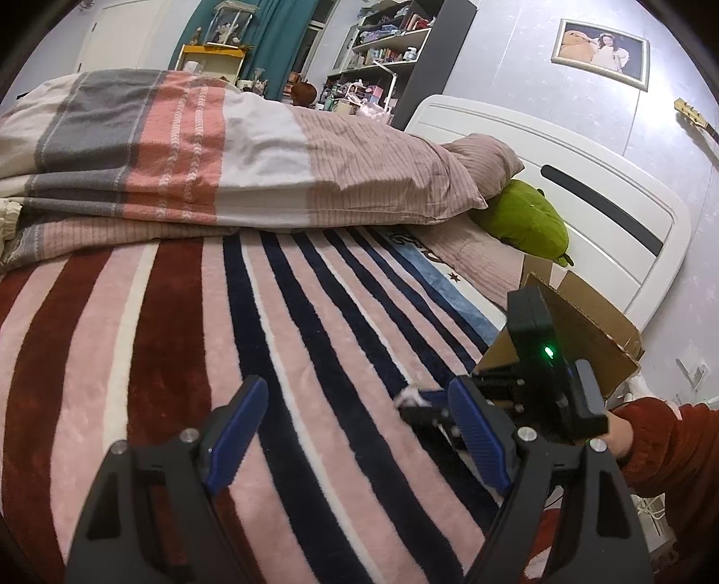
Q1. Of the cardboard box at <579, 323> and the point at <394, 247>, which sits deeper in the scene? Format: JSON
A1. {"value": "point at <394, 247>"}

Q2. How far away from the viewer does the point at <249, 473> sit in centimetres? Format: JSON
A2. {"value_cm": 15.7}

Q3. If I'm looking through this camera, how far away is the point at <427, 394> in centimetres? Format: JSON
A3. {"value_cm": 25.5}

